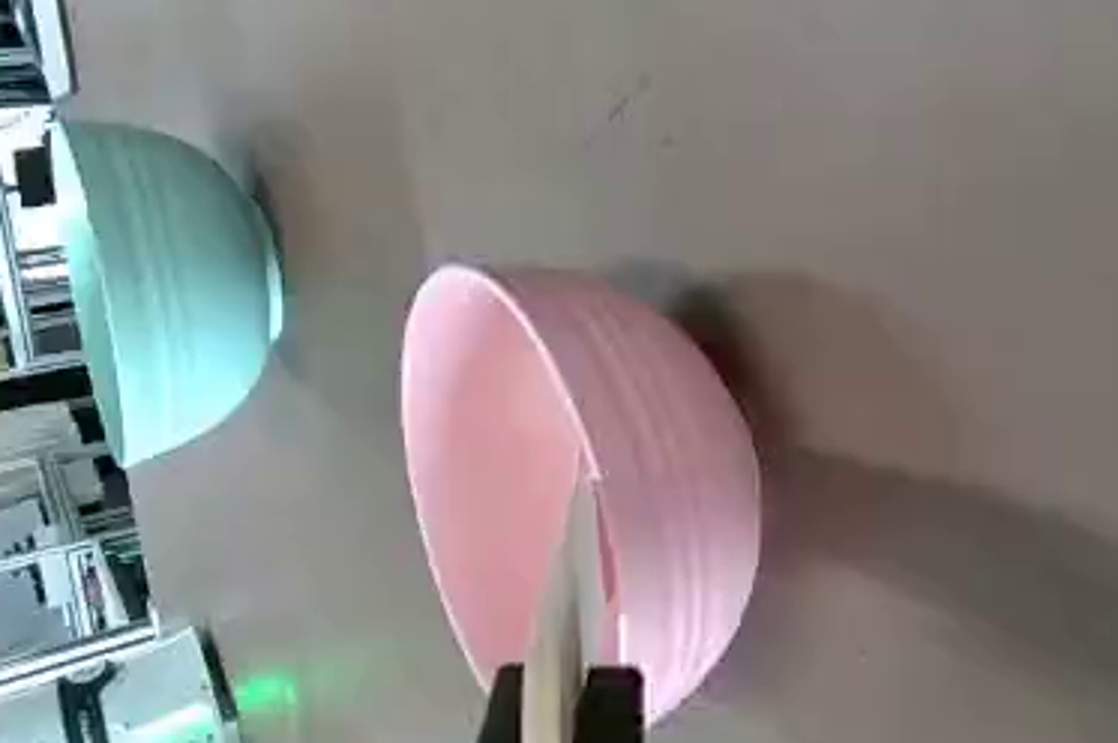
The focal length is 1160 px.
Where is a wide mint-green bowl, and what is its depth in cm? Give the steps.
Pixel: (169, 250)
Edge pixels: (153, 133), (199, 436)
Size in the image = √((199 - 153)² + (436 - 133)²) = 306 px
True size ≈ 16.4 cm
Depth = focal length × true size / size in the image = 1160 × 16.4 / 306 = 62.2 cm
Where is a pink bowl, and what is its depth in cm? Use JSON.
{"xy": [582, 408], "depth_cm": 22.6}
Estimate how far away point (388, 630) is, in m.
0.596
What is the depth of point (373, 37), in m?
0.458
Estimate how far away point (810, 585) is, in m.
0.266
